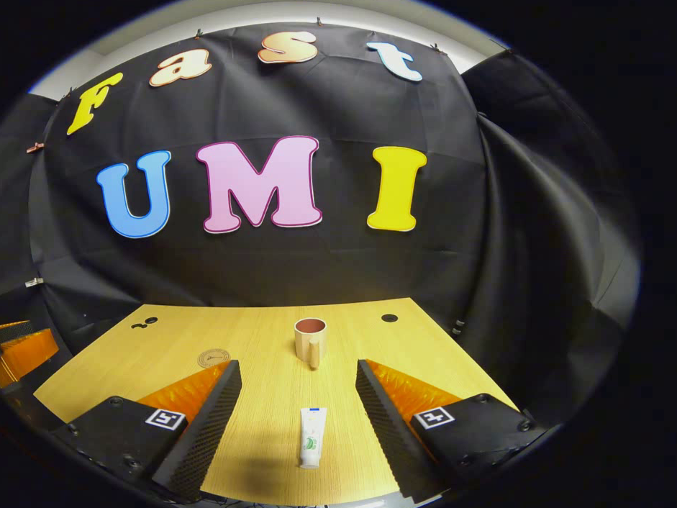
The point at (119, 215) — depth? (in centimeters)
About 48.8 centimeters.
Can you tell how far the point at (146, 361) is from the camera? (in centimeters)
About 38.7 centimeters.
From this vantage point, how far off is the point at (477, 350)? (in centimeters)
About 76.8 centimeters.
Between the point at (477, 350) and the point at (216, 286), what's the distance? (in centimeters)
About 109.0 centimeters.
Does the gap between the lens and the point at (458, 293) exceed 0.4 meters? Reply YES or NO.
YES.
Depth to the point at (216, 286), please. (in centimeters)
About 72.6 centimeters.
